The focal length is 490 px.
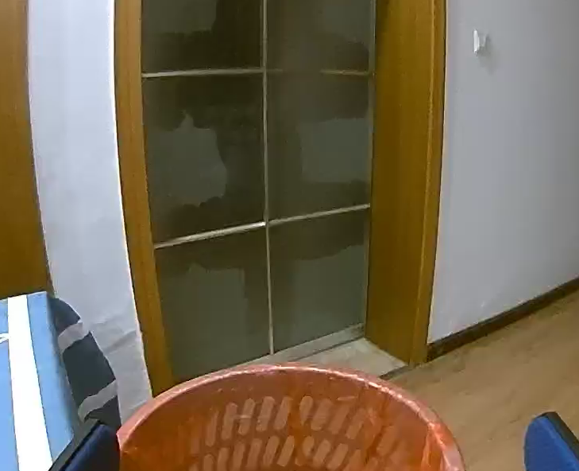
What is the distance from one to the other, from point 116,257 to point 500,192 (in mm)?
1440

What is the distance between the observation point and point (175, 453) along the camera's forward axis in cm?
41.4

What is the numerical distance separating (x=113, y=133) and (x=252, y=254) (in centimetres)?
71.7

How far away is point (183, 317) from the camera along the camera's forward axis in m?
1.557

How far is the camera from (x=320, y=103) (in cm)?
162.6

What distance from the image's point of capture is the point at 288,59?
152.4 cm

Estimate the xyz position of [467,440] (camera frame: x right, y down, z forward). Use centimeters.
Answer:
(54.6, 62.6, 134.5)

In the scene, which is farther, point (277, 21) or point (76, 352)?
point (277, 21)

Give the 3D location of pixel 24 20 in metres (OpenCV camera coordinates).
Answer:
(-0.562, -0.463, 0.854)

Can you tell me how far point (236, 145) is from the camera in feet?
4.960

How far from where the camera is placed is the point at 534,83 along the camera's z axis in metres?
1.782

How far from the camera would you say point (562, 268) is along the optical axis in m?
2.235

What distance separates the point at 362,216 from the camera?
182.8 cm

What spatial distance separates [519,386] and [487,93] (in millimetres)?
1089

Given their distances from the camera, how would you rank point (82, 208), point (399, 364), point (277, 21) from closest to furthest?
point (82, 208) < point (277, 21) < point (399, 364)

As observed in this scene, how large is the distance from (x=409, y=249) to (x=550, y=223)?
909 mm

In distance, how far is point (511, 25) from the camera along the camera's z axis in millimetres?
1630

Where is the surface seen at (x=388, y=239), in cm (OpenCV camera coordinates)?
(35.8, 1.4, 175.2)

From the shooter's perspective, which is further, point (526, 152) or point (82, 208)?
point (526, 152)

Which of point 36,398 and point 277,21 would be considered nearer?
point 36,398

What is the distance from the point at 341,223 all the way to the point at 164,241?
658 mm

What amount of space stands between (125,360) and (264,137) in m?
0.807

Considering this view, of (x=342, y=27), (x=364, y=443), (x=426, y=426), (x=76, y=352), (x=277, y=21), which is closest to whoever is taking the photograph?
(x=426, y=426)
